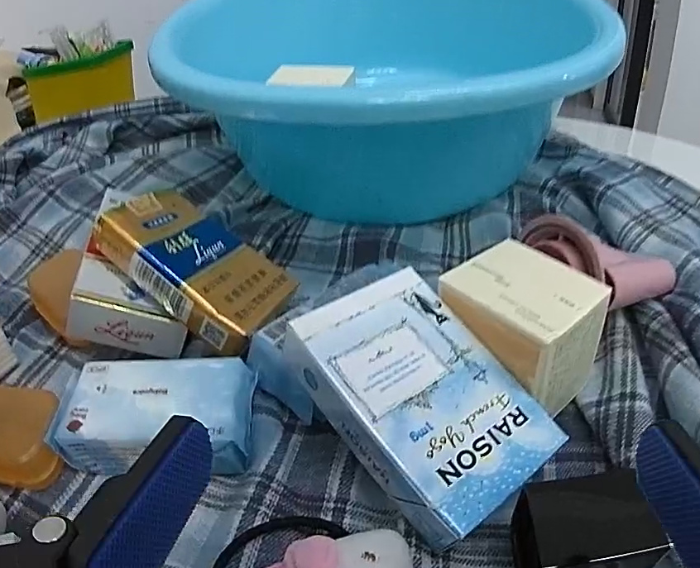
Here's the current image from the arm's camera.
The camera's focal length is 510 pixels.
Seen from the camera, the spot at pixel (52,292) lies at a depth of 22.7 centimetres.
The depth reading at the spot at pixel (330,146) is 24.2 centimetres.
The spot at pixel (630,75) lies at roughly 210.7 centimetres from the camera.
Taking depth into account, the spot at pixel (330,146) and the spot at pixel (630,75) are 252.1 centimetres apart.
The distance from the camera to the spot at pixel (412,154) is 24.2 centimetres.
